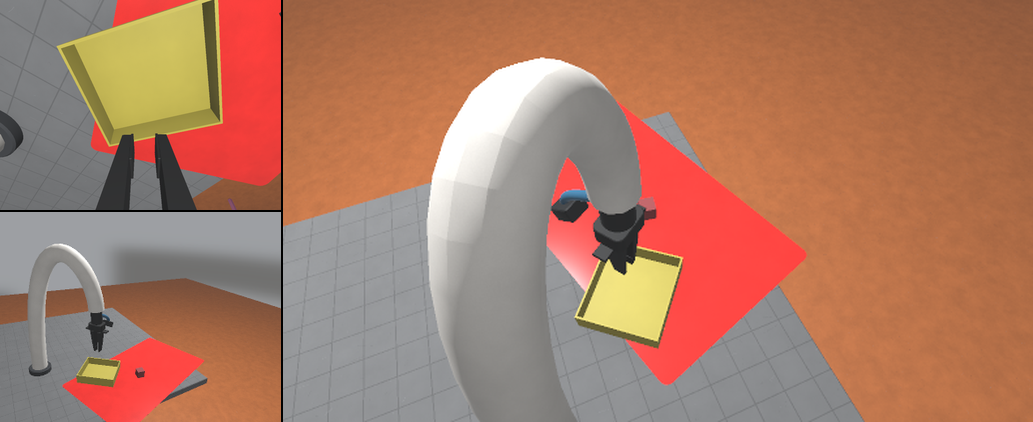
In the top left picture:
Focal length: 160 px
State the distance between the gripper fingertips and the tray. A rough figure will do. Answer: Looks like 12 centimeters.
